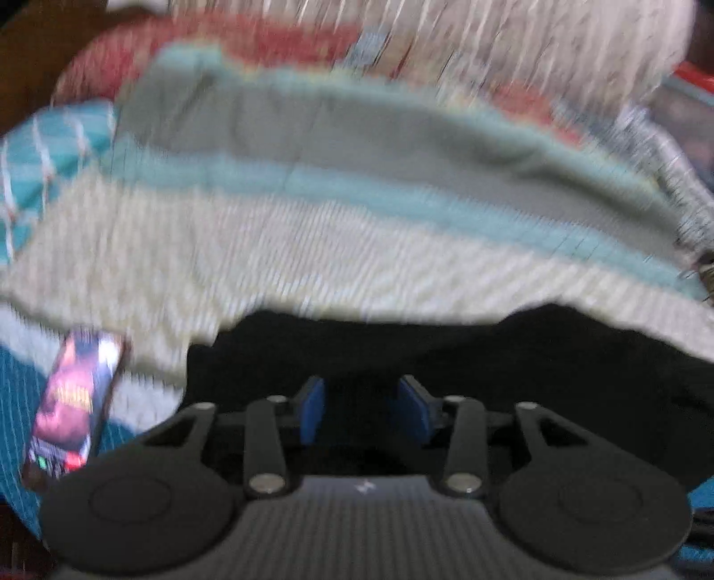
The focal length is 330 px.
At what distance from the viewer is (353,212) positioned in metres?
0.445

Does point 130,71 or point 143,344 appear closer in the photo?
point 143,344

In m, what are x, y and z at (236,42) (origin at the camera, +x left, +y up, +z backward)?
(0.335, 0.707, -0.620)

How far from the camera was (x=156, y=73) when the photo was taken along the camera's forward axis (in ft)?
1.504

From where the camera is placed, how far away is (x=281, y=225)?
0.404 metres

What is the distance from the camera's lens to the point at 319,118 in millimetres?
535

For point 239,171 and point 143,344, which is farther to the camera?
point 239,171

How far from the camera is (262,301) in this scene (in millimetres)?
320

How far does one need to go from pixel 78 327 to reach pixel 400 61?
3.161ft

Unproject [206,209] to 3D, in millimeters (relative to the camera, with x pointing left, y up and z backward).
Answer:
(215, 140, -410)

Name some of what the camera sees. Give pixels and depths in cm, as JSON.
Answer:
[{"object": "striped bedspread", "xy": [313, 250], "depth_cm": 38.0}]

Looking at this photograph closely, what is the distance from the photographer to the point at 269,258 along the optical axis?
0.361 meters

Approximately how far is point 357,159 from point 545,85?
106.2cm

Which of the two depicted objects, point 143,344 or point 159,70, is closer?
point 143,344

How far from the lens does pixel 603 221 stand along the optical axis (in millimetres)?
544

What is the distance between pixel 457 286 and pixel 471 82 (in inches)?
30.62

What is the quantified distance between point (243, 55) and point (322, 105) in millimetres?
341

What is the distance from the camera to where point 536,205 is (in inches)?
20.89
